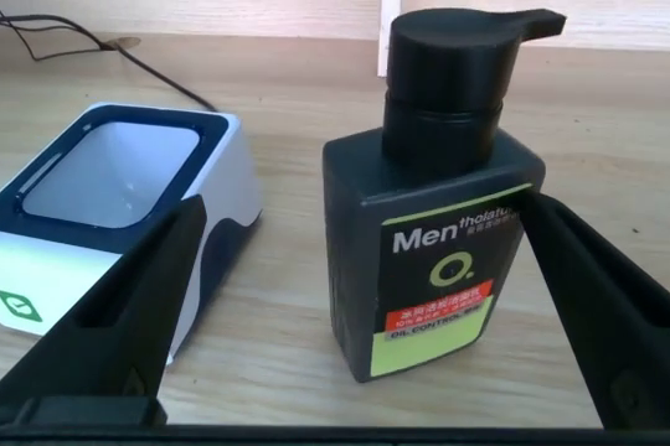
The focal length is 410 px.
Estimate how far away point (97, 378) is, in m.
0.065
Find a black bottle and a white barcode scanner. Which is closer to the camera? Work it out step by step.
Black bottle: at (427, 175), depth ≈ 10.7 cm
White barcode scanner: at (140, 156), depth ≈ 21.4 cm
Compare the depths: 10.7 < 21.4
Closer to the camera: black bottle
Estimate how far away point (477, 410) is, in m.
0.161
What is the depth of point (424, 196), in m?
0.105
